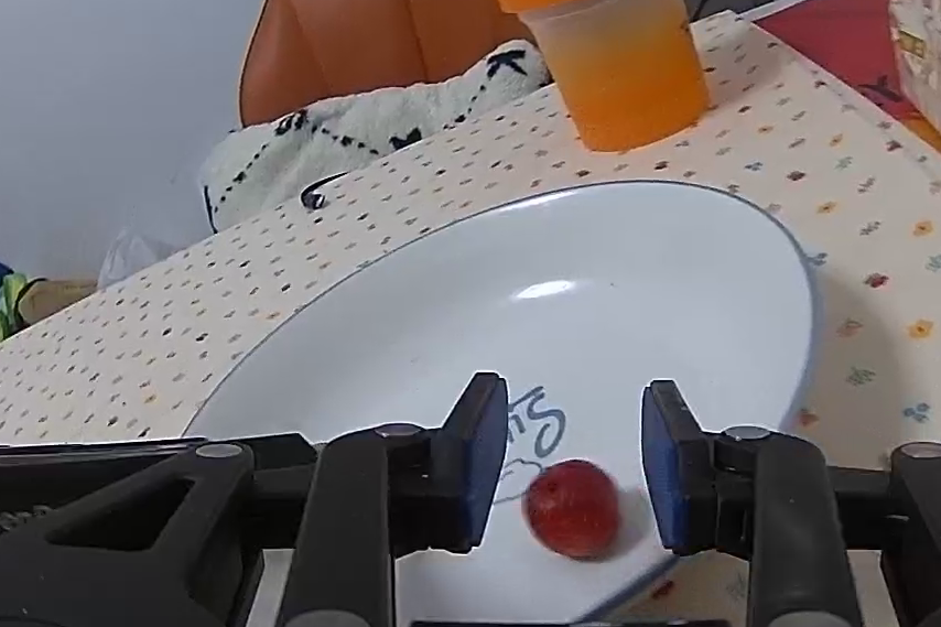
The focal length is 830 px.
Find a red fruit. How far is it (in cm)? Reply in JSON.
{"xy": [573, 509], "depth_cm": 18.7}
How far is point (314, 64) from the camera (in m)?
1.004
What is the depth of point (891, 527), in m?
0.084
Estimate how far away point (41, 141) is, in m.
1.636
